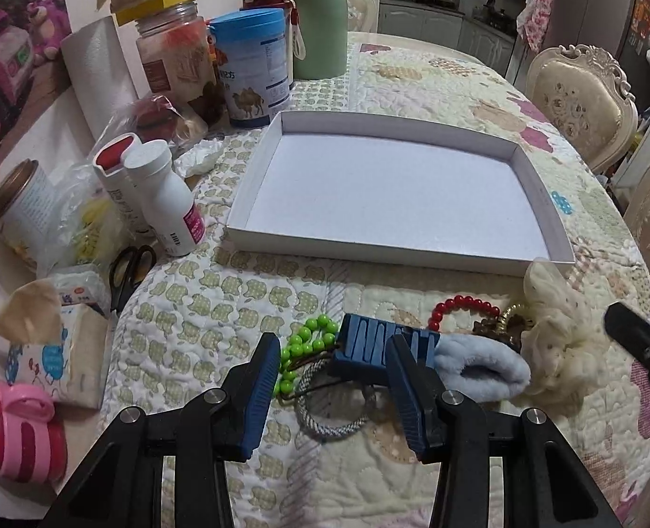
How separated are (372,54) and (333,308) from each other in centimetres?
68.5

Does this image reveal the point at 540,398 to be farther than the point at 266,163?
No

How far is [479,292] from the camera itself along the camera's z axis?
0.776 feet

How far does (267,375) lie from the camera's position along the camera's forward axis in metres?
0.098

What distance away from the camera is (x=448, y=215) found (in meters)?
0.282

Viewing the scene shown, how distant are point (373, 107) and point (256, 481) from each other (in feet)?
1.610

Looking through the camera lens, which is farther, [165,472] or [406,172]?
[406,172]

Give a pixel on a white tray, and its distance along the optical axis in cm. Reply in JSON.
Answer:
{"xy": [259, 188], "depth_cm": 30.7}

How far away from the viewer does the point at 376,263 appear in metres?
0.254

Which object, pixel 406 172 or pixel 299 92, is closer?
pixel 406 172

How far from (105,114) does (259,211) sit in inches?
10.59

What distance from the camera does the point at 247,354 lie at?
0.694 feet

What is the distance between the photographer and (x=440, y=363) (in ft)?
0.513

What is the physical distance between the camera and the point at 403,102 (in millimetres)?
427

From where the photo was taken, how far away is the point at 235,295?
0.787 feet

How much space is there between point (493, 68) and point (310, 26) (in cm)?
254.7

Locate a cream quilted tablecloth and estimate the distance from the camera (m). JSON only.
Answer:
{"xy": [221, 314], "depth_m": 0.229}

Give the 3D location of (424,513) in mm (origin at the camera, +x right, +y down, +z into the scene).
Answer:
(69, 175, 141)

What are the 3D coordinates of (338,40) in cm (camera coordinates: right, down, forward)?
(2.2, -42.5, 43.5)
